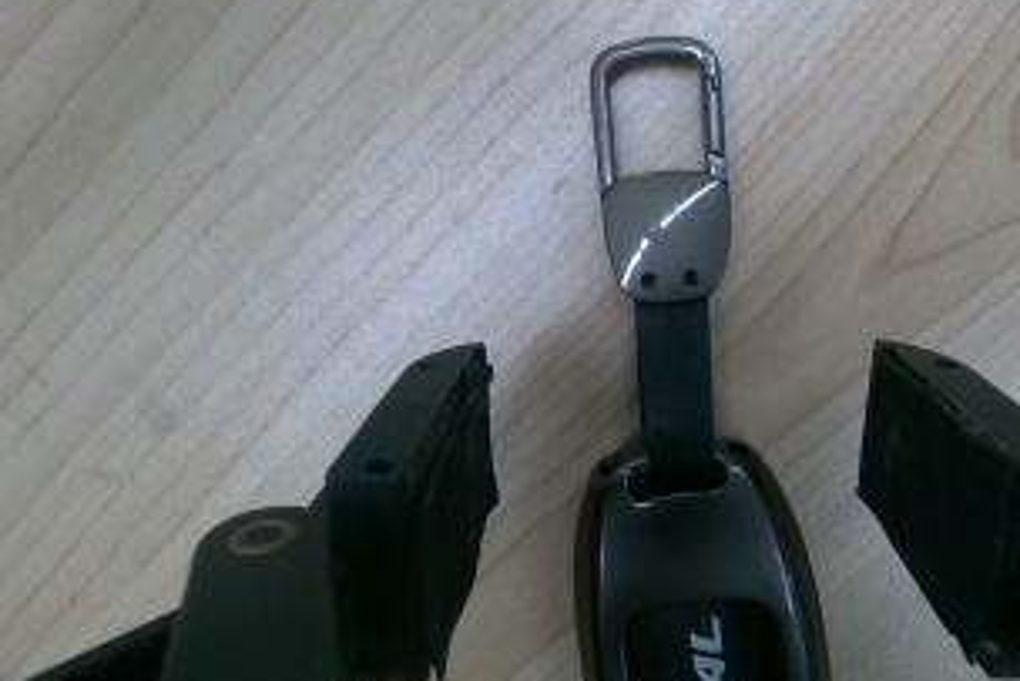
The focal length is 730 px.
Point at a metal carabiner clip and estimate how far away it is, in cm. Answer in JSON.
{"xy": [666, 206], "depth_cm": 11.7}
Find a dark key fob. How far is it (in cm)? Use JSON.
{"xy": [696, 588], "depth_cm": 11.5}
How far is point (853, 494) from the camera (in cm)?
13.2
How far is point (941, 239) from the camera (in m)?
0.125
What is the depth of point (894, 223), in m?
0.125
